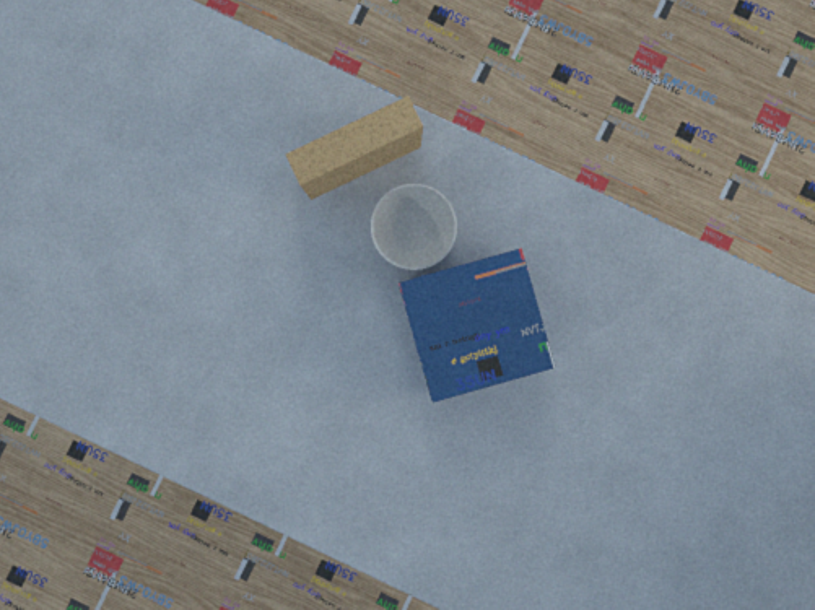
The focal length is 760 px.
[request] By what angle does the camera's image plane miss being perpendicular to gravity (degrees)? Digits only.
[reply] 1
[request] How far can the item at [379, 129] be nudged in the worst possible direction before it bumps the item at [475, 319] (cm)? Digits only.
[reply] 13
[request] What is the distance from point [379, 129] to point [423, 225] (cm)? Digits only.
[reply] 14
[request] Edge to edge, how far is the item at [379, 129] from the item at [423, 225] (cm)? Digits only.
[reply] 4
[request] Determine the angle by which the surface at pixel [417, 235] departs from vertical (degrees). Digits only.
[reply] 90
